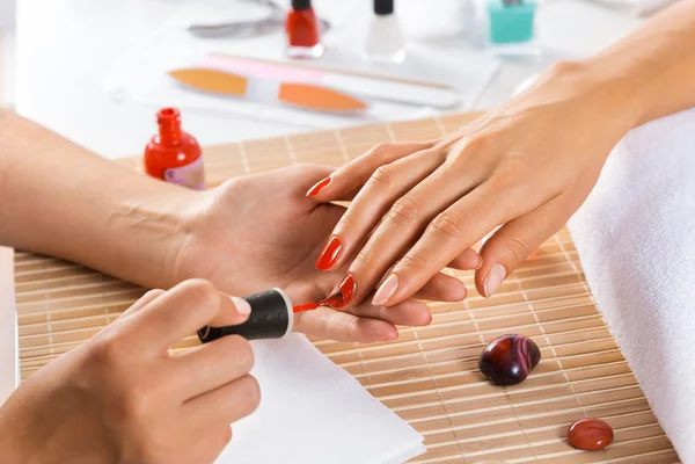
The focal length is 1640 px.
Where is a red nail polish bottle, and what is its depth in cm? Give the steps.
Location: (174, 153)
Edges: (158, 113), (191, 188)
Apparent size = sqrt((191 - 158)^2 + (188 - 113)^2) = 82 px
True size ≈ 4.0 cm
Depth = focal length * true size / apparent size = 1640 * 4.0 / 82 = 80.0 cm
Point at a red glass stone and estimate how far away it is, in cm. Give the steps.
Location: (509, 360)
Edges: (481, 370), (538, 348)
Apparent size = sqrt((538 - 481)^2 + (370 - 348)^2) = 61 px
True size ≈ 2.5 cm
Depth = focal length * true size / apparent size = 1640 * 2.5 / 61 = 67.2 cm
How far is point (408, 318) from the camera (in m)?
0.68
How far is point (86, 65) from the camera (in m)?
0.99
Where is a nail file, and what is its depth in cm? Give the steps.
Location: (342, 80)
Edges: (205, 59), (458, 99)
Apparent size = sqrt((458 - 205)^2 + (99 - 59)^2) = 256 px
True size ≈ 14.6 cm
Depth = focal length * true size / apparent size = 1640 * 14.6 / 256 = 93.5 cm
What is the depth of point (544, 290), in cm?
74.0
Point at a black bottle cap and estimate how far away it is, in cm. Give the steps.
Location: (260, 319)
Edges: (200, 340), (291, 306)
Apparent size = sqrt((291 - 200)^2 + (340 - 306)^2) = 97 px
True size ≈ 3.7 cm
Depth = focal length * true size / apparent size = 1640 * 3.7 / 97 = 62.6 cm
